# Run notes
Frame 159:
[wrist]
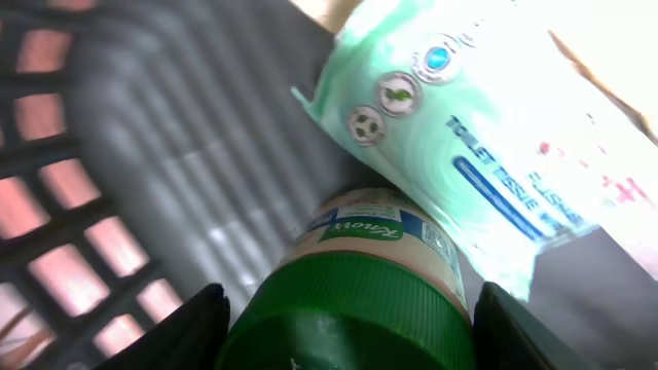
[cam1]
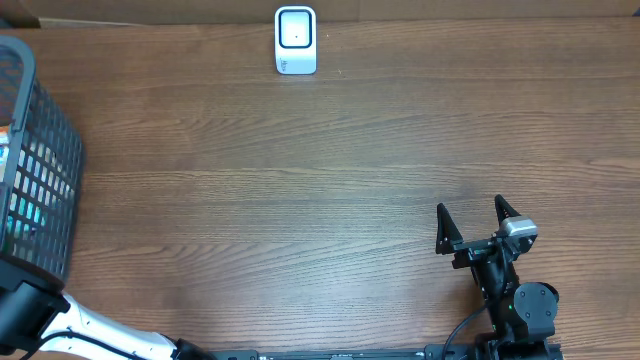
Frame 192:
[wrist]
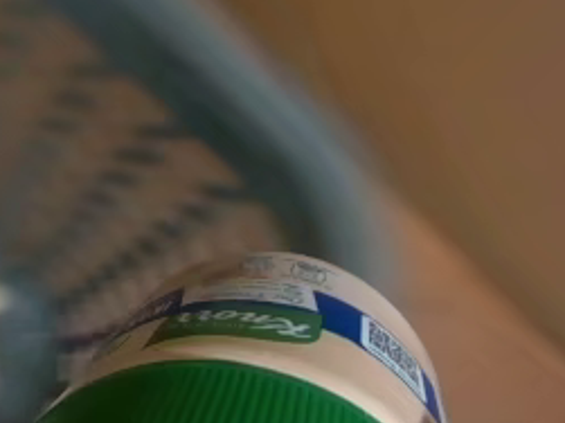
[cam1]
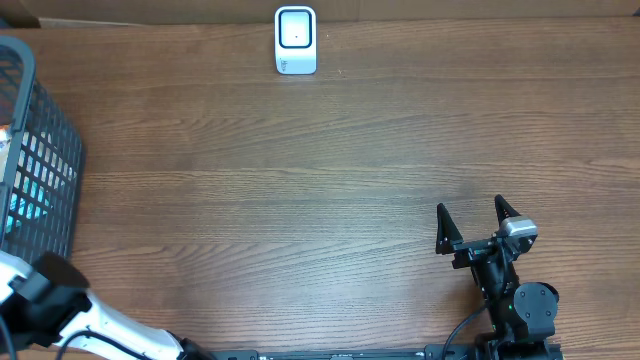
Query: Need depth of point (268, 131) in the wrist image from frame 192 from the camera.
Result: Roughly 253mm.
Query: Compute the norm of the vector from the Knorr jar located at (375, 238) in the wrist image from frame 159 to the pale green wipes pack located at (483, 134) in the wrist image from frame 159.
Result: Roughly 64mm.
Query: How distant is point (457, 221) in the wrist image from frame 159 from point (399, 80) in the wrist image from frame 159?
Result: Roughly 62mm.
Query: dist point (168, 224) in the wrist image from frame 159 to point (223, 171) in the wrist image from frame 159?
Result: Roughly 43mm.
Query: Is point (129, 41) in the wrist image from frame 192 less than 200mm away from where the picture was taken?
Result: No.
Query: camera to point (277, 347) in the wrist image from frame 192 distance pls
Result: Roughly 86mm.
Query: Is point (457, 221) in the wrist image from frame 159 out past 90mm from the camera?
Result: Yes.
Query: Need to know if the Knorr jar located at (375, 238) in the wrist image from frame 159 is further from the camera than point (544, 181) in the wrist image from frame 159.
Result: No.
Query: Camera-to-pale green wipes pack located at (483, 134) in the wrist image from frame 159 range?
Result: Roughly 122mm.
